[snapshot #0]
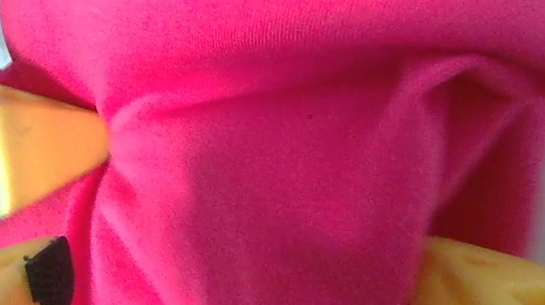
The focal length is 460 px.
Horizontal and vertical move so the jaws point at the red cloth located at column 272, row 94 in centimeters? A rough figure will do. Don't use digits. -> Right: one centimetre and up: three centimetres.
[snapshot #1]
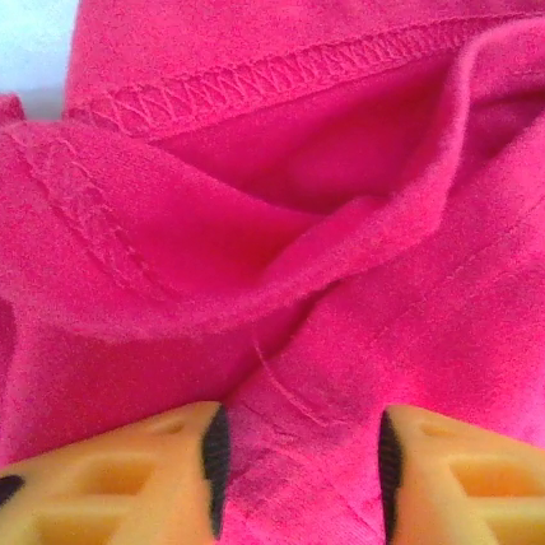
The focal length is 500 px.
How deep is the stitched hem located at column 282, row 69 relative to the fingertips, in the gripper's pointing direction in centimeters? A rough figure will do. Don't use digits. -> Two centimetres.
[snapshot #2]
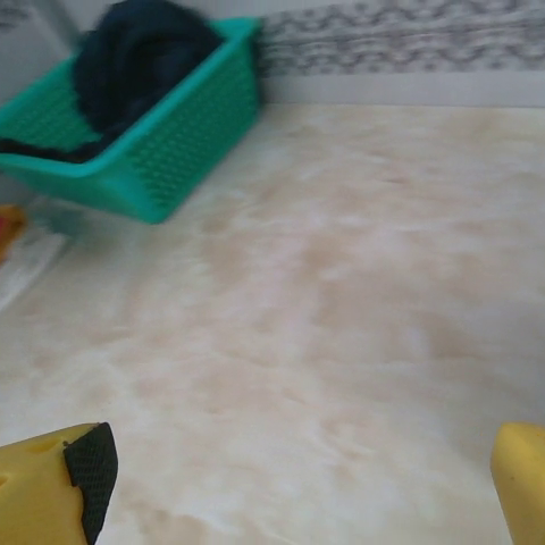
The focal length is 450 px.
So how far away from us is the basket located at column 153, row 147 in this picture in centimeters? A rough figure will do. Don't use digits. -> Forty-two centimetres.
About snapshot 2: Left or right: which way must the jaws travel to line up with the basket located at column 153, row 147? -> Left.
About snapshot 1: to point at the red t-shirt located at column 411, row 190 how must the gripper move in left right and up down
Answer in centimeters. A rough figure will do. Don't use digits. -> Right: two centimetres and up: four centimetres.
